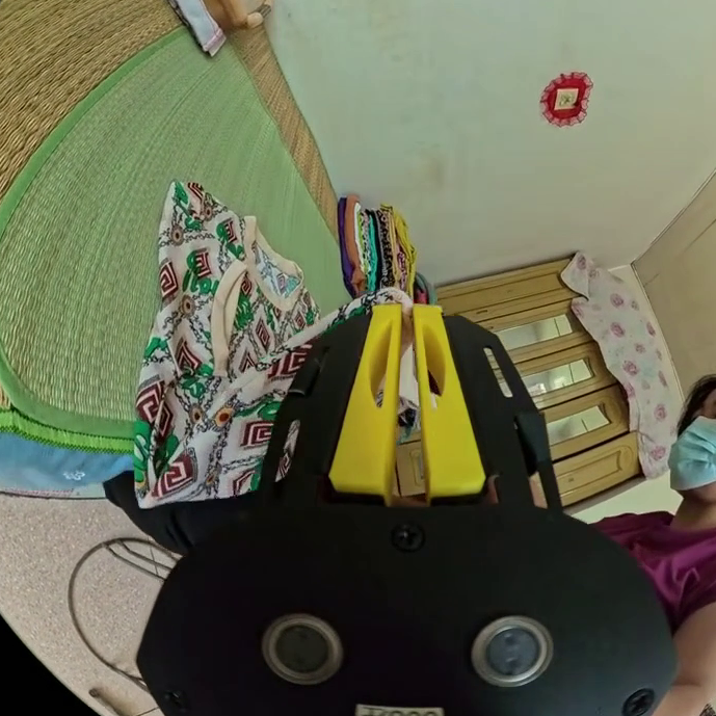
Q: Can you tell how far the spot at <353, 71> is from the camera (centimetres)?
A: Roughly 90.9 cm from the viewpoint.
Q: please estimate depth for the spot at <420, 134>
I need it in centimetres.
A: I'd estimate 126.6 cm.
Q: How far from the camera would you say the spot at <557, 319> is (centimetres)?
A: About 249.0 cm.
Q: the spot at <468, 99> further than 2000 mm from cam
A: no
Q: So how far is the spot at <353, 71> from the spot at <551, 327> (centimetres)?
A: About 275.8 cm, straight-line.
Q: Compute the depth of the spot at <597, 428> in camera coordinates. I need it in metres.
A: Somewhere near 2.143 m.
